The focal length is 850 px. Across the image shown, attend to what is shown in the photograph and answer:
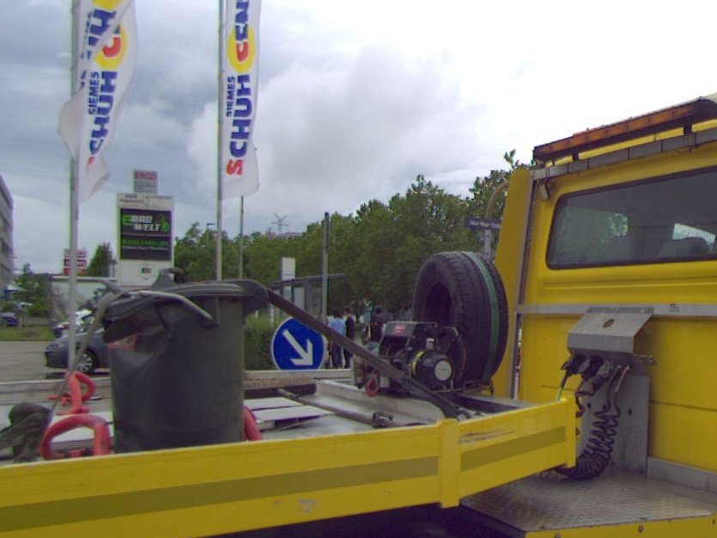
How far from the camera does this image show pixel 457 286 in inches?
133

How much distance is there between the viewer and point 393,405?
3.05 metres

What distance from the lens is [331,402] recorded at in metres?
3.29

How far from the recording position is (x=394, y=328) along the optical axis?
3.31 m

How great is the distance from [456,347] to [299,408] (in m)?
0.68

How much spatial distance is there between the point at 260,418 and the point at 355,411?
476 millimetres

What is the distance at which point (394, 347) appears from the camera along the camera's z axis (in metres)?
3.29

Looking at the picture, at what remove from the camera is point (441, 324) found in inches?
131

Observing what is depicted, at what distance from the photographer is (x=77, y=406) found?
2659 millimetres

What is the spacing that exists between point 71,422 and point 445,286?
1465 millimetres

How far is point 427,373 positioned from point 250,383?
78 cm

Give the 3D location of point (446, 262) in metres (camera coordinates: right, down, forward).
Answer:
(0.35, -0.03, 3.44)

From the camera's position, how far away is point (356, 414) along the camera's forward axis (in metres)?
2.86

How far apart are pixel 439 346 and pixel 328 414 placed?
605mm

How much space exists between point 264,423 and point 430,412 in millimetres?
556

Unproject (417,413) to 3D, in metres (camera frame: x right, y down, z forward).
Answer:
(0.18, 0.43, 2.62)

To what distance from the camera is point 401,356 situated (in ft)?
10.5

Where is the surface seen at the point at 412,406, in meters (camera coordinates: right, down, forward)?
(0.19, 0.47, 2.99)
